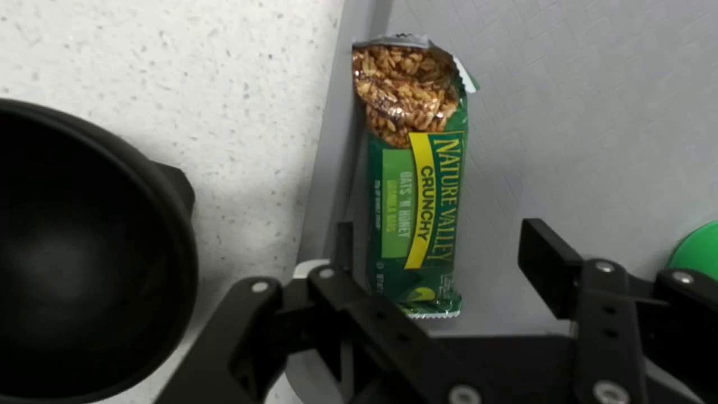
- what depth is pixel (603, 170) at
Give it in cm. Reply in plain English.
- I'd estimate 20.8 cm.
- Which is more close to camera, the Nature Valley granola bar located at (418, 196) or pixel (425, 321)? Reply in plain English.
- I'd say the Nature Valley granola bar located at (418, 196).
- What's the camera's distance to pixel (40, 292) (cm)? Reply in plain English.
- Close to 19.5 cm.
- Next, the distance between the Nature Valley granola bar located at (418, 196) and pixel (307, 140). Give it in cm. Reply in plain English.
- That's roughly 6.0 cm.
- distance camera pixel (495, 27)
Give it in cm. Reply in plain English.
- It's about 18.3 cm away.
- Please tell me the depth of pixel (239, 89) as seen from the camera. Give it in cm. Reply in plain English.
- Roughly 18.8 cm.
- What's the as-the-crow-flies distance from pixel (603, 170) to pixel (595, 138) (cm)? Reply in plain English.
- My estimate is 1.8 cm.
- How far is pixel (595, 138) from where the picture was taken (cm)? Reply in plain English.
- I'd say 20.2 cm.
